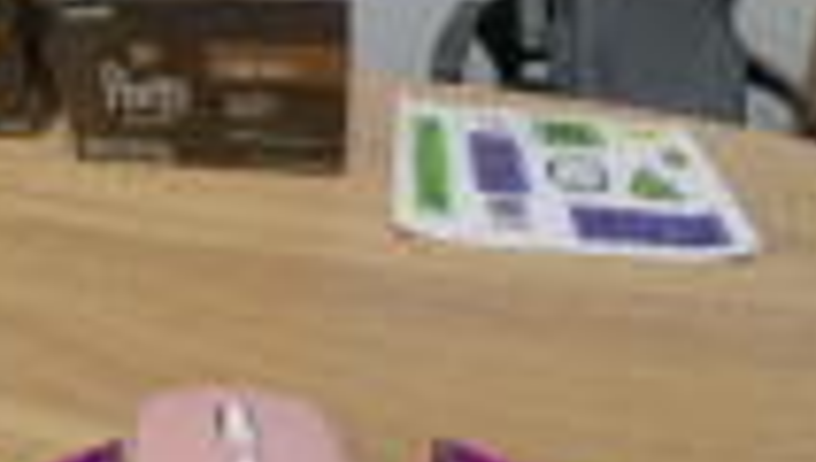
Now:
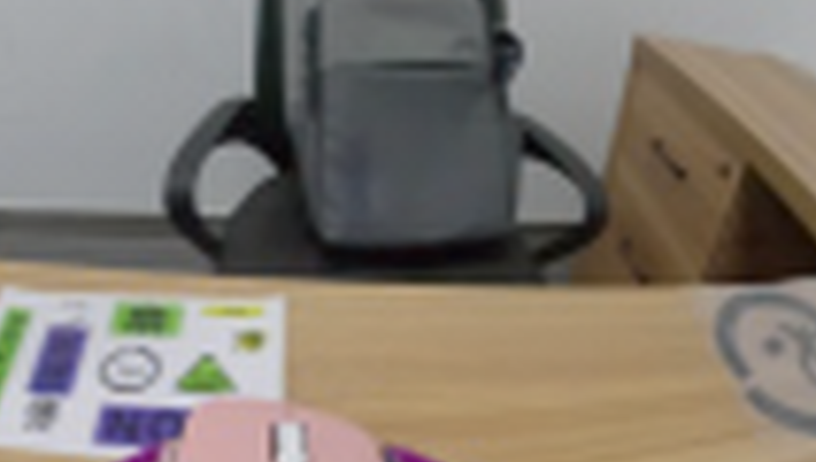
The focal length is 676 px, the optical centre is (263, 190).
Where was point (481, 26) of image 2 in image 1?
out of view
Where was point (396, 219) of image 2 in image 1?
hidden
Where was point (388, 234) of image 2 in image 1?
hidden
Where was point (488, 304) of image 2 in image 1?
out of view
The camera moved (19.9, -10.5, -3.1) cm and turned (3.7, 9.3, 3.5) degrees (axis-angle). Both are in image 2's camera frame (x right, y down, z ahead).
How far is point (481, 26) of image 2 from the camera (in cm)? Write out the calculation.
Same point in image 1: out of view, so can't triangulate
Depth by eye ≈ 100.4 cm
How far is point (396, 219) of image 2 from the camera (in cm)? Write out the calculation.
Same point in image 1: hidden, so can't triangulate
Depth by eye ≈ 95.6 cm
